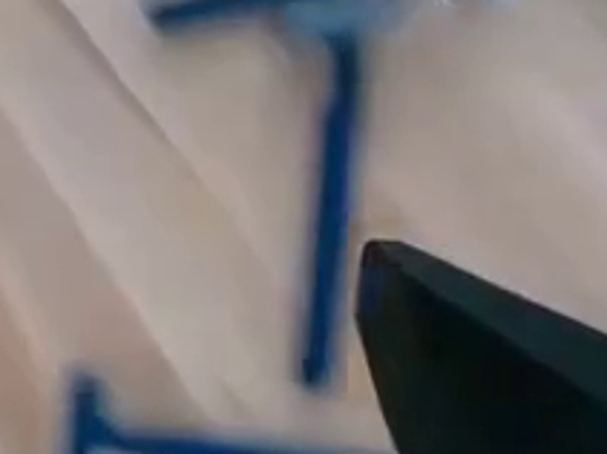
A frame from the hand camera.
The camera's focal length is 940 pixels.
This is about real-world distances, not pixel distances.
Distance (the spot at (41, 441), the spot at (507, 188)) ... 7 inches.
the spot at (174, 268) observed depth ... 12 inches.
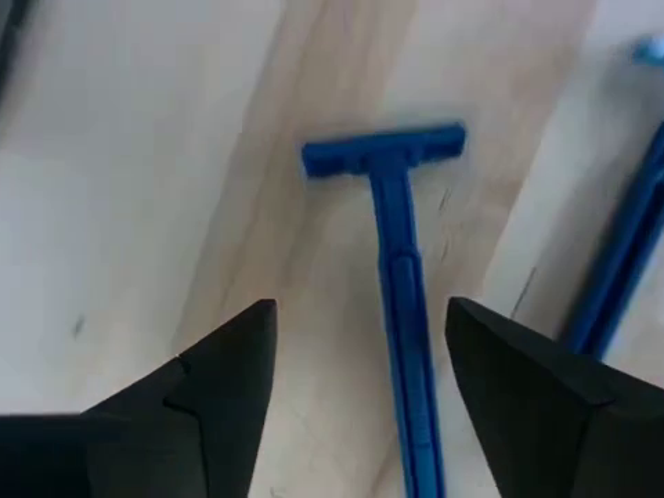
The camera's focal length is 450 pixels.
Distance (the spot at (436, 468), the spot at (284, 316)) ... 2 inches.
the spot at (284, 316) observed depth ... 5 inches.
